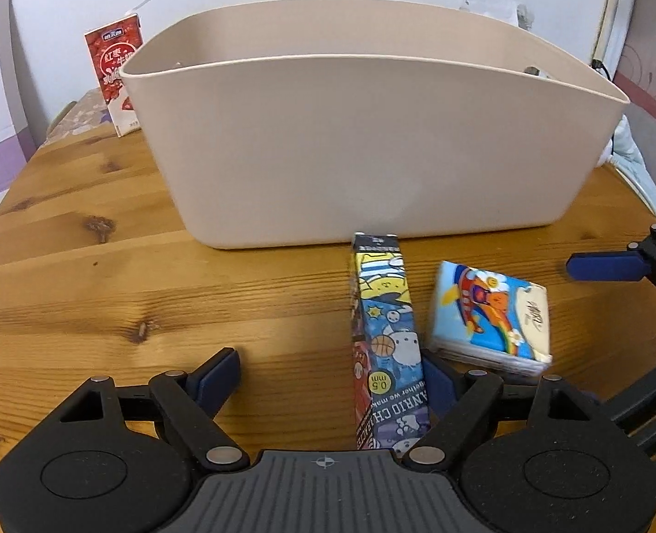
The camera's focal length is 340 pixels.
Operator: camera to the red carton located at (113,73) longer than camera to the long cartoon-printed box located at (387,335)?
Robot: yep
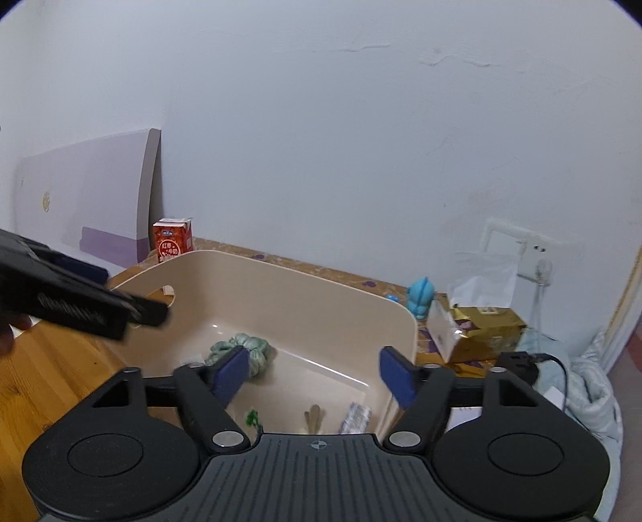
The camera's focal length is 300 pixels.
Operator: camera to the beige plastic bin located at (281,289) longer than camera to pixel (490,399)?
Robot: yep
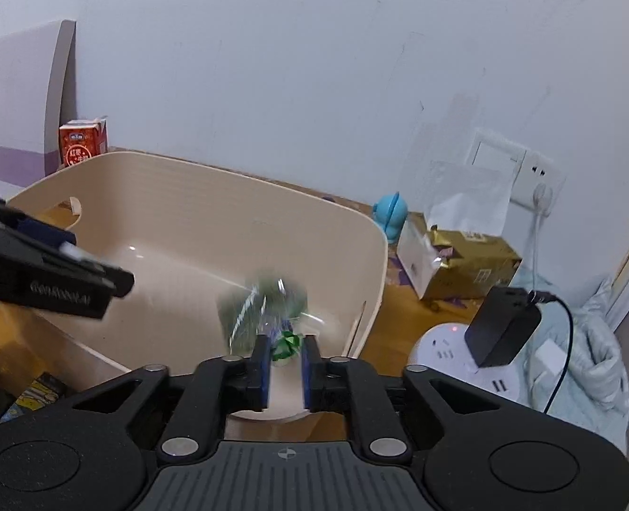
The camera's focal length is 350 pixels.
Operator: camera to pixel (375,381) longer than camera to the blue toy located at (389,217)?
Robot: nope
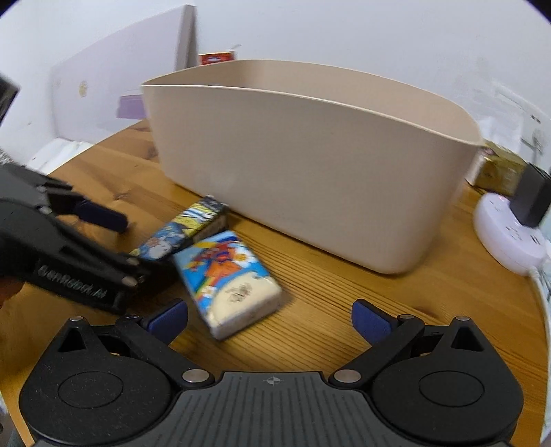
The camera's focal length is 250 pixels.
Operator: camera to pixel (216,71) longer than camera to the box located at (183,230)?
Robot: yep
